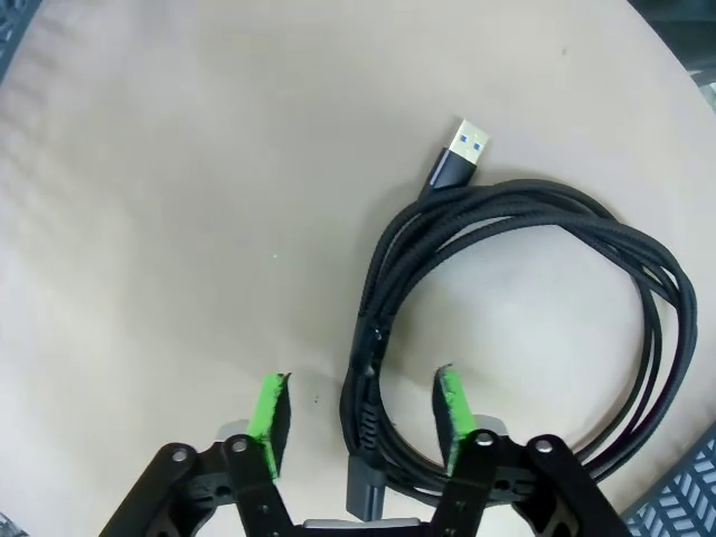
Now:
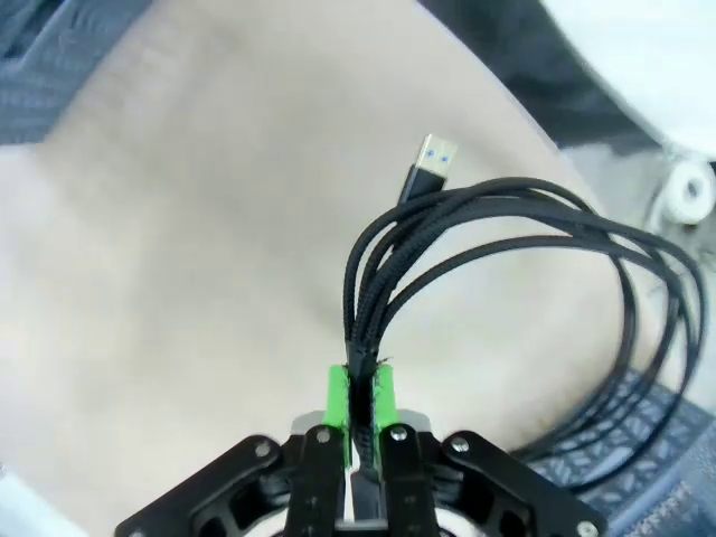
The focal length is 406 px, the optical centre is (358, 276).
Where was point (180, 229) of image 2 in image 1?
[149, 270]
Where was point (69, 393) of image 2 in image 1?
[75, 479]
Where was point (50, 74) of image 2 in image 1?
out of view
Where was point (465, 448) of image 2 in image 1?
on the gripper
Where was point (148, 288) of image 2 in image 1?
[126, 357]
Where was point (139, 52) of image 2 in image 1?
[53, 19]
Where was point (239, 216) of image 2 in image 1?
[234, 236]
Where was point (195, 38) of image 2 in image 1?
out of view
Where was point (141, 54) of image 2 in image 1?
[56, 20]
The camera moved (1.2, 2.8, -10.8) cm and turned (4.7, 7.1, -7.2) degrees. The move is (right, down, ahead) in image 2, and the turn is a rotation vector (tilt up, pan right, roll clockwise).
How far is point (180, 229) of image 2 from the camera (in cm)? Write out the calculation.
Match in image 1: (149, 270)
Lens distortion: too large to triangulate
Estimated depth ≈ 25.0 cm
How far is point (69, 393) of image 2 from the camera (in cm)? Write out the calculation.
Match in image 1: (75, 479)
Lens distortion: too large to triangulate
Estimated depth ≈ 27.5 cm
